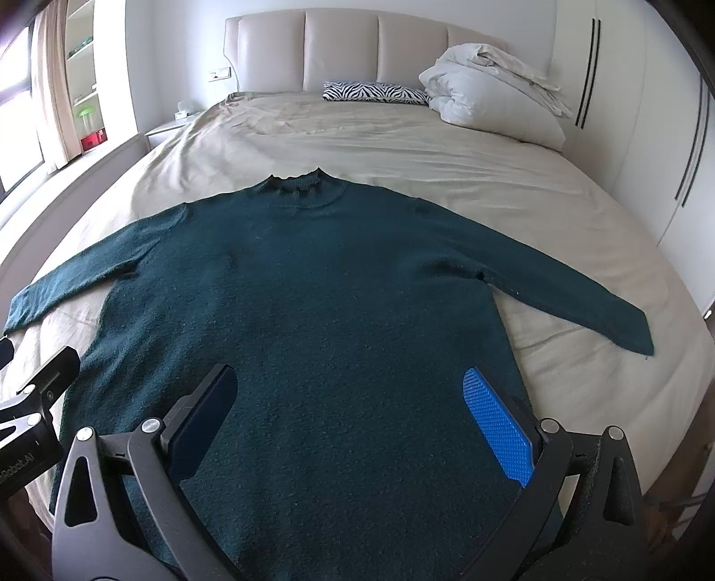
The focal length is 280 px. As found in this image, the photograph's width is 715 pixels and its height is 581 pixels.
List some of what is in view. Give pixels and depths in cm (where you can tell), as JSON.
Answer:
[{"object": "dark green sweater", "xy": [340, 313], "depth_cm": 25.9}, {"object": "bundled white duvet", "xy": [487, 90], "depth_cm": 83.9}, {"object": "headboard", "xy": [340, 45]}, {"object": "beige bed", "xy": [559, 215], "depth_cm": 51.9}, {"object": "zebra pillow", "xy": [376, 92], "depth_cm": 122.2}]

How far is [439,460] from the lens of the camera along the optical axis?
0.171m

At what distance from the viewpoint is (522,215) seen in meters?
0.498

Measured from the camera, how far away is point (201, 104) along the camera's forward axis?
60.02 inches

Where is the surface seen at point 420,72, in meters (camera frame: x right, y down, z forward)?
(0.441, -1.364, 1.340)

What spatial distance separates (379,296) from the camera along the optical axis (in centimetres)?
27.9

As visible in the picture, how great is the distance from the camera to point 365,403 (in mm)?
202

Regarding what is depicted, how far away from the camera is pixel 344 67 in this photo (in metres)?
1.337

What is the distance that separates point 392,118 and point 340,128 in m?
0.309

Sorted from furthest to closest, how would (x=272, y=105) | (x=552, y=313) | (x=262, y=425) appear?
1. (x=272, y=105)
2. (x=552, y=313)
3. (x=262, y=425)

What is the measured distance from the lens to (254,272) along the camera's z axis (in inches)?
10.68

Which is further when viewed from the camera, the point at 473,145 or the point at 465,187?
the point at 473,145

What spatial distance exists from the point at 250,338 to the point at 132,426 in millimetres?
131

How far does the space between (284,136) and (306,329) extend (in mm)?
667

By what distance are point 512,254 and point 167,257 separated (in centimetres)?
43.6

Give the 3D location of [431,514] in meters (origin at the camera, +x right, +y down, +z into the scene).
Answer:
(0.056, 0.160, 0.140)

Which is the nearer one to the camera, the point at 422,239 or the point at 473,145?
the point at 422,239

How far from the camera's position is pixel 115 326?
0.192m
